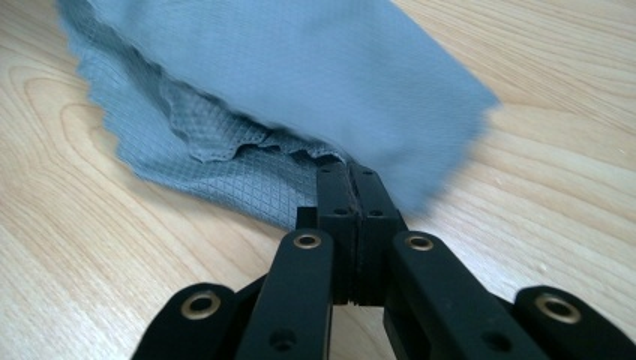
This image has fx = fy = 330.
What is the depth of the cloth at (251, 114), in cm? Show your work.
Actual size ≈ 14.4 cm
Endpoints: (105, 114), (482, 114)
Apparent size = 482 − 105 = 377 px
Depth = focal length × actual size ÷ apparent size = 330 × 14.4 ÷ 377 = 12.6 cm
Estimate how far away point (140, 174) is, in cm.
11.3
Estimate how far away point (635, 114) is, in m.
0.142
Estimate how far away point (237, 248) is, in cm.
11.4
